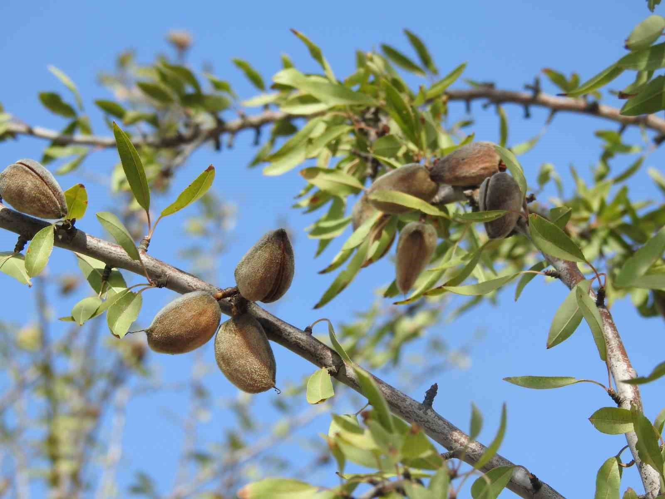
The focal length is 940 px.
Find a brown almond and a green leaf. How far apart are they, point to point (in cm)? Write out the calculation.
Brown almond: pixel (245, 354), depth ≈ 41.8 cm
Green leaf: pixel (132, 168), depth ≈ 42.3 cm
Difference across the image ≈ 9.8 cm
Depth difference = 42.3 - 41.8 = 0.5 cm
Total distance = sqrt(difference across the image^2 + depth difference^2) = sqrt(9.8^2 + 0.5^2) = 9.8 cm
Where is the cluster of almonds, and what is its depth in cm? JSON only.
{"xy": [429, 187], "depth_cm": 49.6}
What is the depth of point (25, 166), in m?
0.429
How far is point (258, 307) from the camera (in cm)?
43.6
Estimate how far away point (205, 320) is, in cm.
41.6
